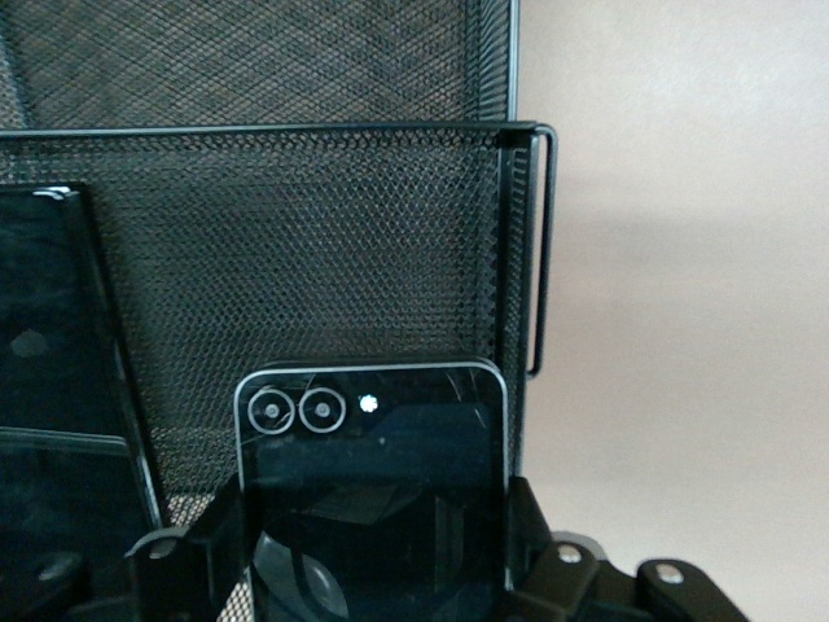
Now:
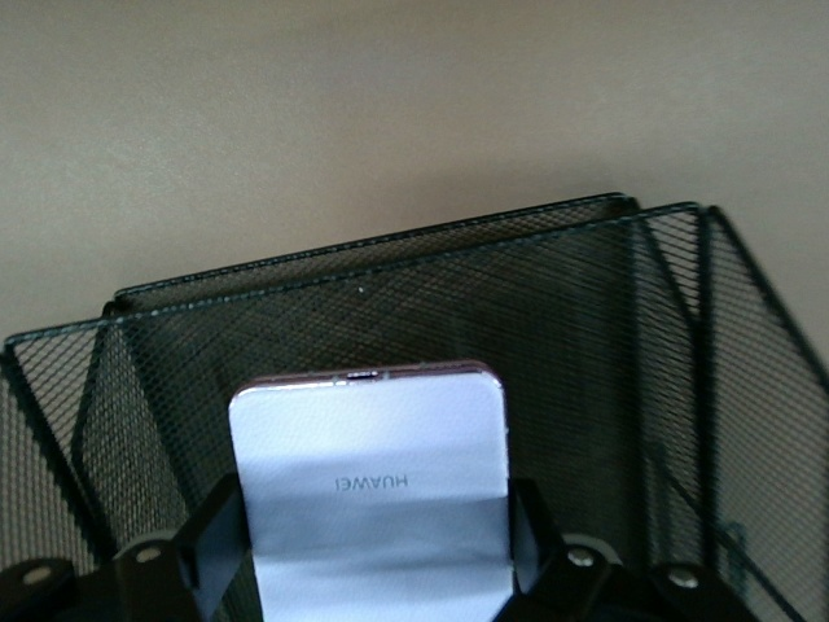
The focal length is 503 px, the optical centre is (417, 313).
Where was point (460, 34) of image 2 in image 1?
out of view
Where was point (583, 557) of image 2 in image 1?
on the gripper
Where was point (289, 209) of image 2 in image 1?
out of view
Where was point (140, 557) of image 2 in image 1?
on the gripper
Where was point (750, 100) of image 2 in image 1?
out of view
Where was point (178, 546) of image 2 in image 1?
on the gripper
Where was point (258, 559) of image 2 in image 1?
moved
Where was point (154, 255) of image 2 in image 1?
out of view
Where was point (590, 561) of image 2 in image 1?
on the gripper
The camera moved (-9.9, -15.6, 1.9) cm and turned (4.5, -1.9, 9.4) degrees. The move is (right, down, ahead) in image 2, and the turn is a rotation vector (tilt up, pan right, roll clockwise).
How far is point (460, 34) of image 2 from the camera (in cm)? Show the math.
Match in image 1: out of view, so can't triangulate
Depth by eye ≈ 21.4 cm
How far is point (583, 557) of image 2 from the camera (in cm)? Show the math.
Match in image 1: it moves with the camera, so can't triangulate
Depth by eye ≈ 10.7 cm
